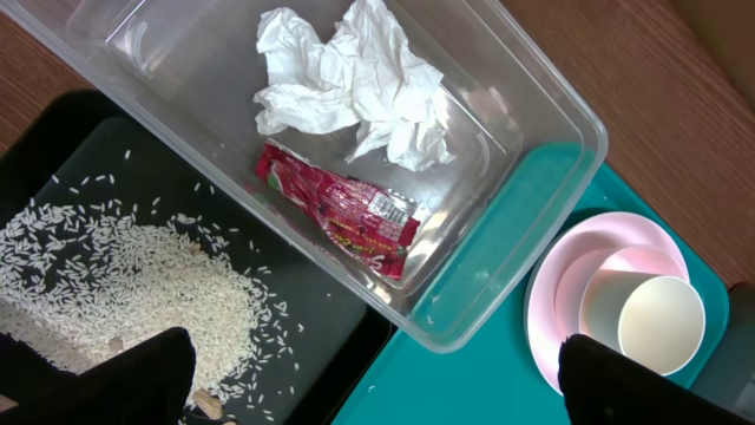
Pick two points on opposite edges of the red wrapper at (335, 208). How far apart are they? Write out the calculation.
Real size ~ 12.9 cm
Edge pixels: (256, 172), (409, 243)
Size in the image = sqrt((409 - 256)**2 + (243 - 172)**2) = 169 px
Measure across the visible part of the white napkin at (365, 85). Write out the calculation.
Real size ~ 12.0 cm
Edge pixels: (269, 85), (439, 85)
Size in the image = 439 - 269 = 170 px
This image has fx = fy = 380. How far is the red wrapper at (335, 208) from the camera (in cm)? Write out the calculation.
Distance = focal length * real size / size in the image = 380 * 12.9 / 169 = 29.0 cm
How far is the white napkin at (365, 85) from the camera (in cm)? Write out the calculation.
Distance = focal length * real size / size in the image = 380 * 12.0 / 170 = 26.8 cm
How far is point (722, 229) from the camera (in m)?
0.417
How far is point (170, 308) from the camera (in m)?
0.291
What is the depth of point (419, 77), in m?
0.266
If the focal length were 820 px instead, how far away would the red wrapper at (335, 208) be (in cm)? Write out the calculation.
Distance = focal length * real size / size in the image = 820 * 12.9 / 169 = 62.6 cm
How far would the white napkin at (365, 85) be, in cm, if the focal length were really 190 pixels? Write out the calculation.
Distance = focal length * real size / size in the image = 190 * 12.0 / 170 = 13.4 cm
